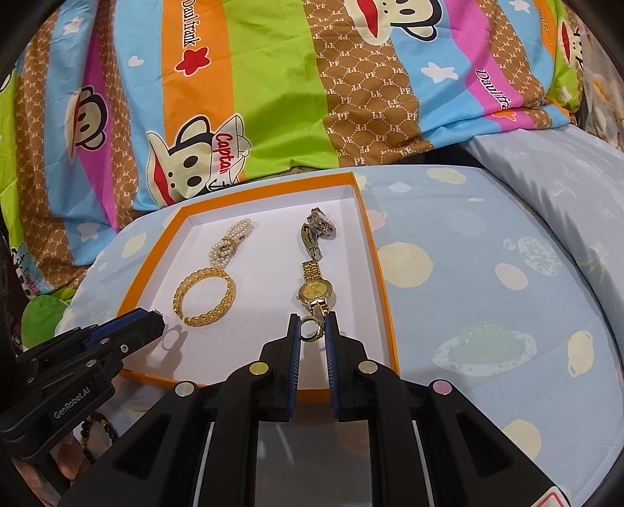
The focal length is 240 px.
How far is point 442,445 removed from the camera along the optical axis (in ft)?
0.146

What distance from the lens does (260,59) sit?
28.9 centimetres

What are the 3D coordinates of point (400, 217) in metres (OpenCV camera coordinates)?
(0.081, -0.042, 0.213)

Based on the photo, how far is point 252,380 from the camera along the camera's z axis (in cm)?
6.9

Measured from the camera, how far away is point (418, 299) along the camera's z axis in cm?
15.0

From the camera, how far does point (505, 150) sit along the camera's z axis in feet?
0.709

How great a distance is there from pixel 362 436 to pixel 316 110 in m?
0.391

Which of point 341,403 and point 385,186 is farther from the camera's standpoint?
point 385,186

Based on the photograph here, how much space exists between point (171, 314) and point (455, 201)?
0.972 feet

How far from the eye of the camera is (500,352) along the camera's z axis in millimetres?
106

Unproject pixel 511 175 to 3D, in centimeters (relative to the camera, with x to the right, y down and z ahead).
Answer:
(23.3, -10.3, 20.0)

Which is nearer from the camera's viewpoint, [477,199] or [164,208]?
[477,199]

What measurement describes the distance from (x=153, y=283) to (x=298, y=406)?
18.1 centimetres

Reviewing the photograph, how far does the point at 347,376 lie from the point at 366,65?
42.3cm

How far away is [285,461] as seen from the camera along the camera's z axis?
93 mm

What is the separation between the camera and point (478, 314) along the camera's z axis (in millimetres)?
128

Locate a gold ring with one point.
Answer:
(311, 330)
